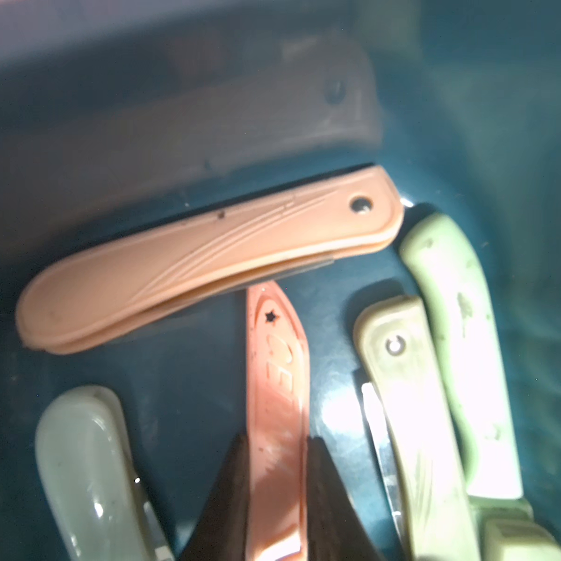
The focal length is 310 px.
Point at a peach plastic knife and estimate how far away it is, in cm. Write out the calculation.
Pixel: (120, 285)
Opposite edges: (16, 323), (398, 193)
Size in the image = √((398 - 16)² + (323 - 193)²) = 404 px
Actual size ≈ 9.9 cm
Depth = focal length · actual size / size in the image = 310 · 9.9 / 404 = 7.6 cm
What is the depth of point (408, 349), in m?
0.09
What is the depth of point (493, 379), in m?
0.09
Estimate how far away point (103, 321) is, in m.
0.08
